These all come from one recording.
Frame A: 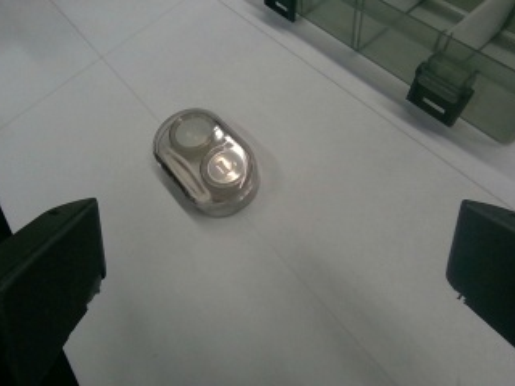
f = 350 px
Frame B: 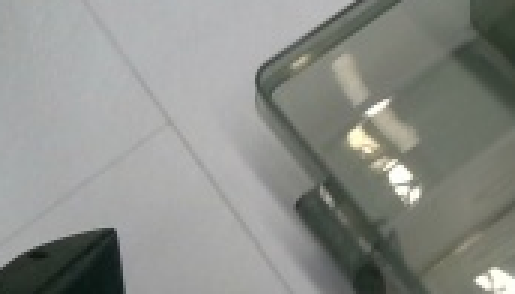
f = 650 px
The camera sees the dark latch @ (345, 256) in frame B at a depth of 5.5 inches.
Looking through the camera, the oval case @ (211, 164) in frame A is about 6.9 inches away.
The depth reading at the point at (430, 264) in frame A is 6.2 inches.
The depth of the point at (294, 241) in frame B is 7.0 inches.
